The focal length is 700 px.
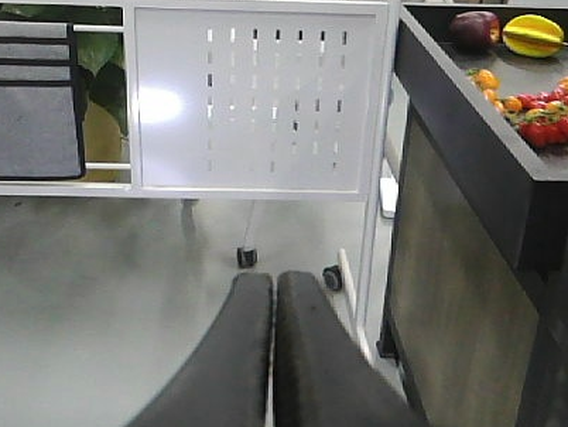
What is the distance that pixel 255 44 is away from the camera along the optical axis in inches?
48.01

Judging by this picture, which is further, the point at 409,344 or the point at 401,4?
the point at 409,344

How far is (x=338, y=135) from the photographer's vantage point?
1315 mm

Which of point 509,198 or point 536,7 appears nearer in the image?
point 509,198

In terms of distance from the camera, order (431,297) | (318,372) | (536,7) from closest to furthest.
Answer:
(318,372) → (431,297) → (536,7)

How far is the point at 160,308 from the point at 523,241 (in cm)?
115.3

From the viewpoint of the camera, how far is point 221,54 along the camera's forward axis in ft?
4.023

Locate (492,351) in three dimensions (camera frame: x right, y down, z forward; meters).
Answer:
(0.268, 0.176, 0.932)

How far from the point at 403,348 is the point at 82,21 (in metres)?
0.875

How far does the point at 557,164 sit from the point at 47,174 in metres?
0.900

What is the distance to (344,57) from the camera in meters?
1.238

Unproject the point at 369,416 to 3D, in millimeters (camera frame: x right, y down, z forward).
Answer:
(9, 22, 77)

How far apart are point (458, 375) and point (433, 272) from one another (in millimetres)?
183

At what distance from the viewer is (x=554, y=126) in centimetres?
90.5

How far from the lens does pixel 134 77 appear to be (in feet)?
4.077

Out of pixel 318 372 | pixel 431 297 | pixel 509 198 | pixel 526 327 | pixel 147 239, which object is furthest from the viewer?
pixel 147 239

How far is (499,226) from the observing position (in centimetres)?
76.5

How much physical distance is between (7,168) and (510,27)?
3.157ft

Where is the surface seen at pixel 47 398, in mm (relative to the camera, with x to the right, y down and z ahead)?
(-472, 365, 1438)

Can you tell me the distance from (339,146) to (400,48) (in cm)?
22.3

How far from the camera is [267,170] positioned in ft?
4.414

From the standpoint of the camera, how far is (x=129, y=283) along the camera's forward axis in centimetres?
179.1

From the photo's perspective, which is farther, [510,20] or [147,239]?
[147,239]
